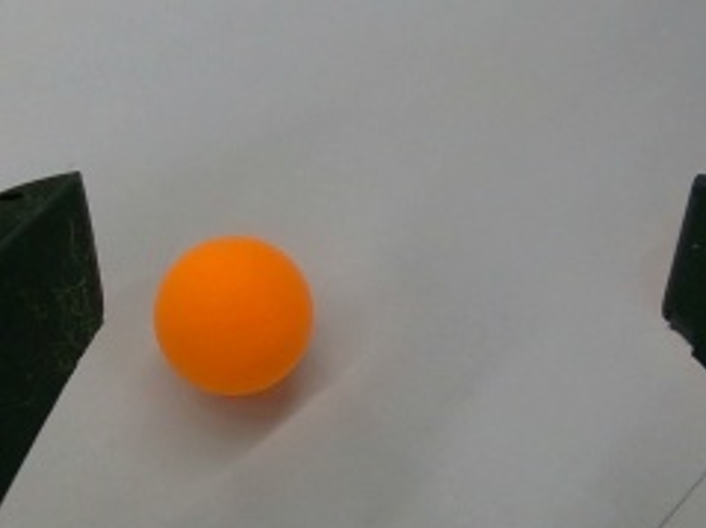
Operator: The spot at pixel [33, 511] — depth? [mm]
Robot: About 152 millimetres.
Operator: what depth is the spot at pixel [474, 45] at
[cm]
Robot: About 25.5 centimetres.
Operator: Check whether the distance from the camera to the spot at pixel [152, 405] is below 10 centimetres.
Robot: Nope.
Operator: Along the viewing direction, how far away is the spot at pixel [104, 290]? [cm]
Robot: About 18.5 centimetres.
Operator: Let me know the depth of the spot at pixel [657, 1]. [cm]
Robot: About 28.1 centimetres.
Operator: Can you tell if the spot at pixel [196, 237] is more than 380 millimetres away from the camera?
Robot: Nope.
